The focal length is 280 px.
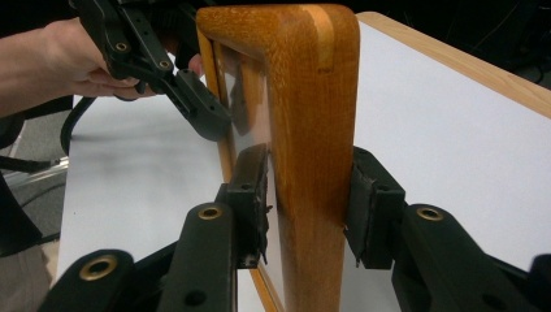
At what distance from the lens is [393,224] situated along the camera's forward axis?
0.072 meters

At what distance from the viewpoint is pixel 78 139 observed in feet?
1.155

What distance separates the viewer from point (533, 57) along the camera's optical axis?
4.853 feet

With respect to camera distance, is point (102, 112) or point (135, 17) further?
point (102, 112)

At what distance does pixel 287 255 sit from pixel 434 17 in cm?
172.2

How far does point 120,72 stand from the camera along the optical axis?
0.504ft

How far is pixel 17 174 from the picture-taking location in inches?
47.52

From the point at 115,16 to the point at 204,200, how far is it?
169mm

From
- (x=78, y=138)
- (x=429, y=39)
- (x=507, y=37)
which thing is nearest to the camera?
(x=78, y=138)

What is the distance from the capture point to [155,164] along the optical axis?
310 mm

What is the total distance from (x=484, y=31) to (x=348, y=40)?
1.631 meters

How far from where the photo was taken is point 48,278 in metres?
0.297

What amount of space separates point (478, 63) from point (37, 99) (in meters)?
0.581

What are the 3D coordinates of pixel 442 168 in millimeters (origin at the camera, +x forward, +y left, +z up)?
(275, -164, -12)

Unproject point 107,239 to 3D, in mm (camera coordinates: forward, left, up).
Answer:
(247, 148, -74)

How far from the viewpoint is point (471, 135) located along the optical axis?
11.92 inches

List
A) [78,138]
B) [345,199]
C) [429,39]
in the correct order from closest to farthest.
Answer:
[345,199] → [78,138] → [429,39]

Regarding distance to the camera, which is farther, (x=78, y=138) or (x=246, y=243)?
(x=78, y=138)

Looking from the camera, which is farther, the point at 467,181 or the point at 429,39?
the point at 429,39

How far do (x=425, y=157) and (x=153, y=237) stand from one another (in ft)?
0.887

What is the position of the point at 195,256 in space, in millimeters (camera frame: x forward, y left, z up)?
(54, 15, -20)

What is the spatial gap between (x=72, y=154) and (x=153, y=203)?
146 millimetres

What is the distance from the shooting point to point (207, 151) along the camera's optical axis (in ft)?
1.043
